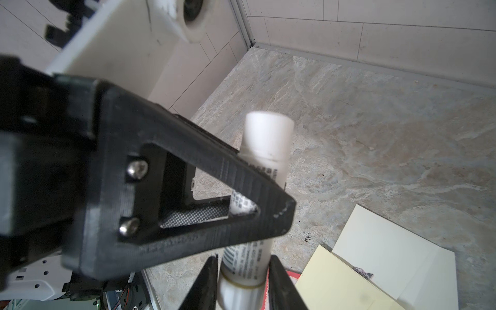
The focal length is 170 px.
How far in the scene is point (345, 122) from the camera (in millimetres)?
385

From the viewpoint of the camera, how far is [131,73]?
0.094 m

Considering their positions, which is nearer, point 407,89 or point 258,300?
point 258,300

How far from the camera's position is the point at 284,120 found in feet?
0.258

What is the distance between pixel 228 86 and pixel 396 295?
625 millimetres

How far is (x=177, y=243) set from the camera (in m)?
0.069

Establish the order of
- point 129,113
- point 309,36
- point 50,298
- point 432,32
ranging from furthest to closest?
1. point 309,36
2. point 432,32
3. point 50,298
4. point 129,113

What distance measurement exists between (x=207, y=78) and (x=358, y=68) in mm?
490

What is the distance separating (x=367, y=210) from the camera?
0.302 meters

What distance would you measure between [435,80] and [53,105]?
1.809 feet

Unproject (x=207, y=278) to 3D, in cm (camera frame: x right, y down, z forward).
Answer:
(-1.4, 4.5, 7.5)

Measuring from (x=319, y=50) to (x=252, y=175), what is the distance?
1.944 feet

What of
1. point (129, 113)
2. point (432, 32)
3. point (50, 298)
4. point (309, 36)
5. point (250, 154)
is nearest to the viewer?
point (129, 113)

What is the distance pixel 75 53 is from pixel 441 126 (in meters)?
0.489

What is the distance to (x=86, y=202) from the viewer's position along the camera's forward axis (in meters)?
0.061

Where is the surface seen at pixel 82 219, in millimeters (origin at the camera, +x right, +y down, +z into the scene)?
(-56, 17, 62)

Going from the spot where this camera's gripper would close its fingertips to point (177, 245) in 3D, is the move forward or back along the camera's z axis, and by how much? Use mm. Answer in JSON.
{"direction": "back", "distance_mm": 25}

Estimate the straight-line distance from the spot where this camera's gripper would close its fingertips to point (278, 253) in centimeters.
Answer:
27.5

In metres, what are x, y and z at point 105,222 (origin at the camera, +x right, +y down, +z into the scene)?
(-0.048, 0.018, 0.062)

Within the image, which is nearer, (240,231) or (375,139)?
(240,231)

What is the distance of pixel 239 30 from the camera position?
648mm

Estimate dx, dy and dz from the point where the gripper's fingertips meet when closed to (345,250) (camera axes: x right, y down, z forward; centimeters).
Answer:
(18.2, 8.1, 19.9)

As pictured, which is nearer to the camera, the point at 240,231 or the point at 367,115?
the point at 240,231

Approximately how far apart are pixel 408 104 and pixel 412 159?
11.6cm

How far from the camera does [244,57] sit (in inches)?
25.07

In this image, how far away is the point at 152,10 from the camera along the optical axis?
8.1cm

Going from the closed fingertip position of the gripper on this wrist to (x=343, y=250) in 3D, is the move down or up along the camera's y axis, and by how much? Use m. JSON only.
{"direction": "down", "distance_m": 0.082}
